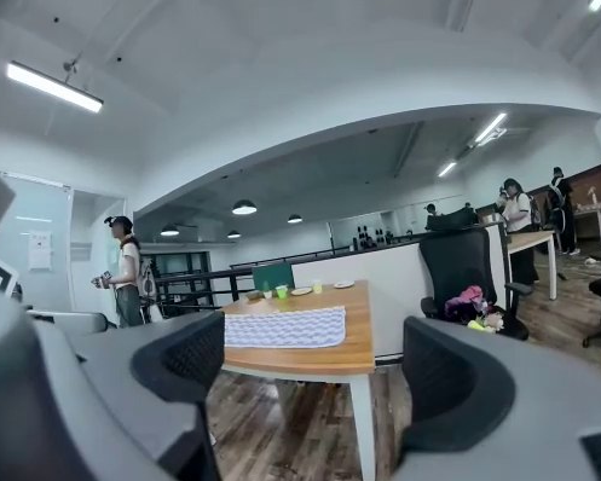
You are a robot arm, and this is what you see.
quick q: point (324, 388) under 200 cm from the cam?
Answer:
yes
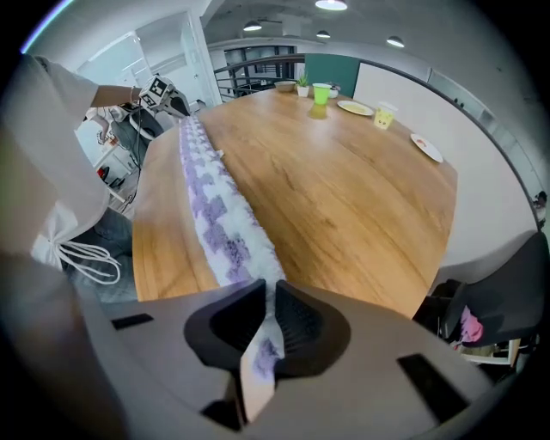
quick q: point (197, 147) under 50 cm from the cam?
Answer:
yes
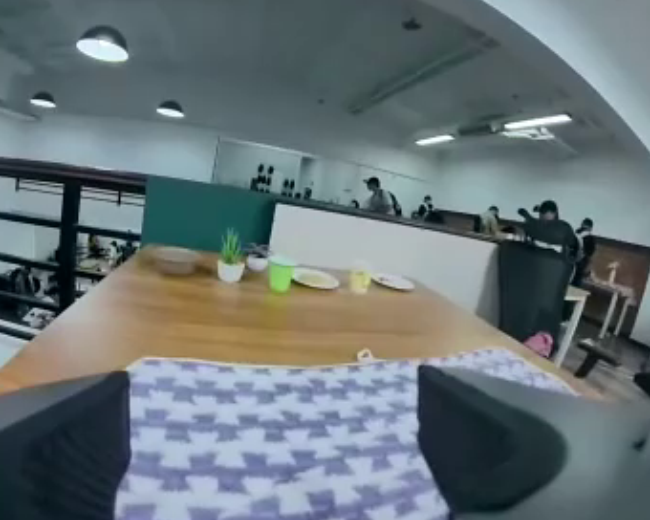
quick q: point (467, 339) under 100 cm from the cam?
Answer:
yes
